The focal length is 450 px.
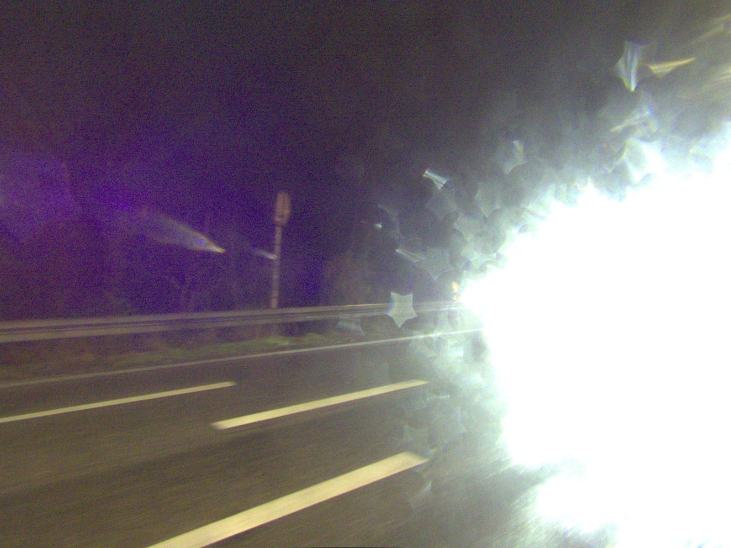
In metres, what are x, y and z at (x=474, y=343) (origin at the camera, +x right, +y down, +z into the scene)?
(2.43, 1.48, 10.20)

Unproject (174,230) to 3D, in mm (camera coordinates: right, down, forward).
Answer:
(-5610, -1227, 13151)

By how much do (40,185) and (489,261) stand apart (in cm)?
1905

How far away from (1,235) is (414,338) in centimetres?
1031

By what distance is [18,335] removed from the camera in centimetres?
648

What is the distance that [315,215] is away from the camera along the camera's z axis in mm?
21552

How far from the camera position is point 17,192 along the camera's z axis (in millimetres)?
12365

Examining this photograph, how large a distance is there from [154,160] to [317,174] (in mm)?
8171

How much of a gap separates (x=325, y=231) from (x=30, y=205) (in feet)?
36.4

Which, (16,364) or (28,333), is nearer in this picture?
(28,333)

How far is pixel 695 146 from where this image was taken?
129ft

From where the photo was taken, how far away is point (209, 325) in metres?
8.37

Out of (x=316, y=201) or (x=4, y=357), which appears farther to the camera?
(x=316, y=201)

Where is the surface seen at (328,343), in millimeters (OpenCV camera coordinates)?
(-787, 1429, 9684)

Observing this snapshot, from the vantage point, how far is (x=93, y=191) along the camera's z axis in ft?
55.6

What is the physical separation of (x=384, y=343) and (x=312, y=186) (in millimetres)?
13380

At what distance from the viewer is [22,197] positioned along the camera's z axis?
12498mm

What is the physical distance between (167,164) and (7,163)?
14.1ft

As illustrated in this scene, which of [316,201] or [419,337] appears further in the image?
[316,201]

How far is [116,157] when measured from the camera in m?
14.7

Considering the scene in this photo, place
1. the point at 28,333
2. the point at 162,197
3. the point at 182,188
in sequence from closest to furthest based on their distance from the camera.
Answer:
the point at 28,333 → the point at 182,188 → the point at 162,197

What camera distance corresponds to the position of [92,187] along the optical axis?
17.5 metres

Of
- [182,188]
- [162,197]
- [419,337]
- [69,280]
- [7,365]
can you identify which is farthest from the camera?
[162,197]
